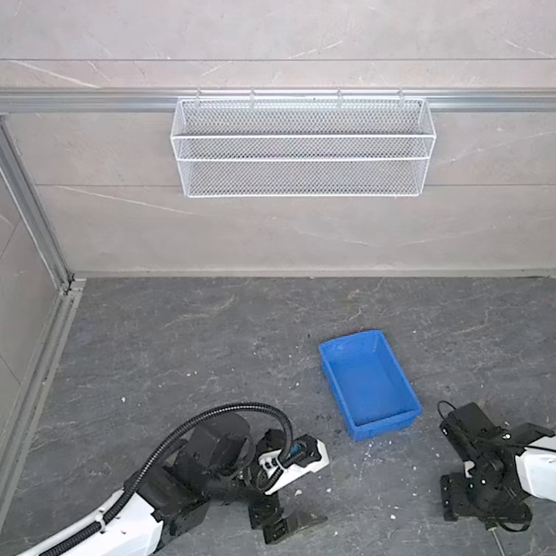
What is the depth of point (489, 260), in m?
1.259
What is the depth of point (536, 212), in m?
1.154
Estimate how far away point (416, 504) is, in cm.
89.7
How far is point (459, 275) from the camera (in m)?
1.263
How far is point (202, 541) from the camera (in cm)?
85.7
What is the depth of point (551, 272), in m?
1.278
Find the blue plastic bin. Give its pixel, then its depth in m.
(374, 394), 1.041 m
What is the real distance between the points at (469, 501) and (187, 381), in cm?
55.8
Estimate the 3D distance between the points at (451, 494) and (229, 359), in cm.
49.5
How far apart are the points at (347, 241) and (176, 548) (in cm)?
71.5
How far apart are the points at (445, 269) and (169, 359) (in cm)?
67.1
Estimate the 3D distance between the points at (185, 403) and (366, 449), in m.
0.348
